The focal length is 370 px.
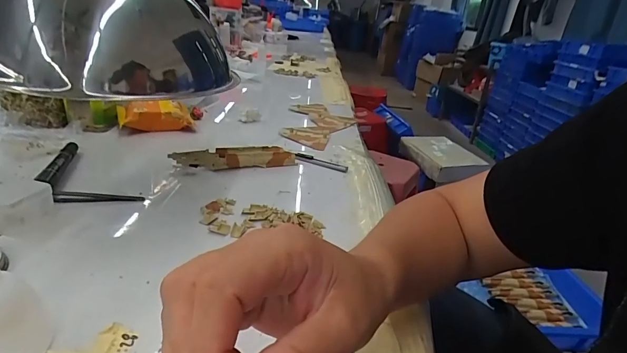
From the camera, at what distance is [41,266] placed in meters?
0.310

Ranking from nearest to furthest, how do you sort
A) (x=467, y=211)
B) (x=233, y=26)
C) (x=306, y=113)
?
(x=467, y=211) → (x=306, y=113) → (x=233, y=26)

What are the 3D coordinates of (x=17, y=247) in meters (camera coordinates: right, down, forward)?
(-0.264, 0.063, 0.327)

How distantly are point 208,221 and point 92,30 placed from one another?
211mm

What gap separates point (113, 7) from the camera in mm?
351

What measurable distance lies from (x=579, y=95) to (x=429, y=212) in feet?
7.922

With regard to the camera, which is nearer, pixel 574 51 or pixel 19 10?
pixel 19 10

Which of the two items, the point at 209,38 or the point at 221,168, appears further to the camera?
the point at 221,168

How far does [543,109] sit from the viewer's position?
2.473 m

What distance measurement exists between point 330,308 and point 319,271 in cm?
1.5

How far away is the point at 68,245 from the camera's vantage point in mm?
336

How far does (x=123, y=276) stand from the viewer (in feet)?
1.005

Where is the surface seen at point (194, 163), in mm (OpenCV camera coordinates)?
(-162, -18, 498)

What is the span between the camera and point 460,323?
1.450ft

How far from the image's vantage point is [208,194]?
459mm

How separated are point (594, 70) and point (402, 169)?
1.444 meters

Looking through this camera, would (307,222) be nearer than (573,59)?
Yes

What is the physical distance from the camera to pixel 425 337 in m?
0.279

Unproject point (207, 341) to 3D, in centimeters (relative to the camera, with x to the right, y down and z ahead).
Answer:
(-3.4, 5.2, 11.7)

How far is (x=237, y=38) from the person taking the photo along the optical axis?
2.035 meters

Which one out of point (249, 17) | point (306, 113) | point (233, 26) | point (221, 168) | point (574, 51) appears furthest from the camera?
point (249, 17)

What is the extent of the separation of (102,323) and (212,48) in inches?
10.93

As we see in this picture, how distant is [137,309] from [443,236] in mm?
244
